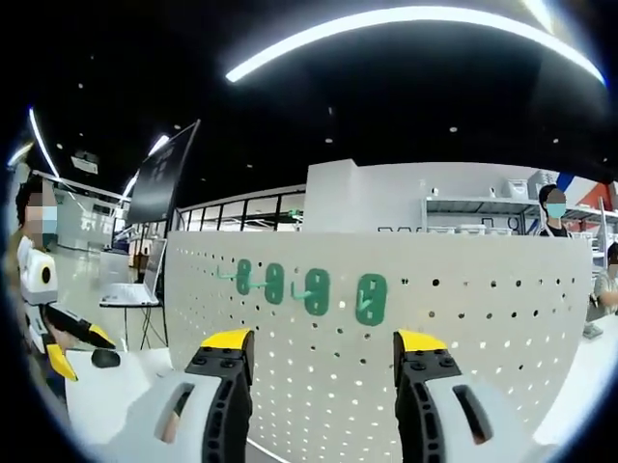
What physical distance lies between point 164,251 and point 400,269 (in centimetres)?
81.5

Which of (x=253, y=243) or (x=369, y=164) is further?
(x=369, y=164)

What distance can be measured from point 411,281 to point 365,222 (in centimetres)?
260.6

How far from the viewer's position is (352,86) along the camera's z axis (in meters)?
1.661

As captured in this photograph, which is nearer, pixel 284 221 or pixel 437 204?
pixel 437 204

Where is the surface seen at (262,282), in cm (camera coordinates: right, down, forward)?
(-6.6, 5.1, 22.0)

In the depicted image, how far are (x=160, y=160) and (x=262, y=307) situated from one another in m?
0.808

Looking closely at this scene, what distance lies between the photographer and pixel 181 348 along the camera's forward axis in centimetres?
32.0

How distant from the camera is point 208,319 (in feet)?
0.883

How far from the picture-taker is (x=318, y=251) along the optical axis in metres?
0.193

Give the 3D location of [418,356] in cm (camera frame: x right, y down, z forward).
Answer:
(4.5, 5.4, 7.4)

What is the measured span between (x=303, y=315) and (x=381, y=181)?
2.769 m

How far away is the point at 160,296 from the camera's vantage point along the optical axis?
0.628m

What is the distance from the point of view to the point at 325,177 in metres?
2.945

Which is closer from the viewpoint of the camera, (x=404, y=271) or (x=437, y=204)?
(x=404, y=271)

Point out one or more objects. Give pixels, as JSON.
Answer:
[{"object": "laptop desk", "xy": [126, 295]}]

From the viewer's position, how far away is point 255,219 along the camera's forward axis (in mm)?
4290

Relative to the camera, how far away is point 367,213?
269.5 centimetres
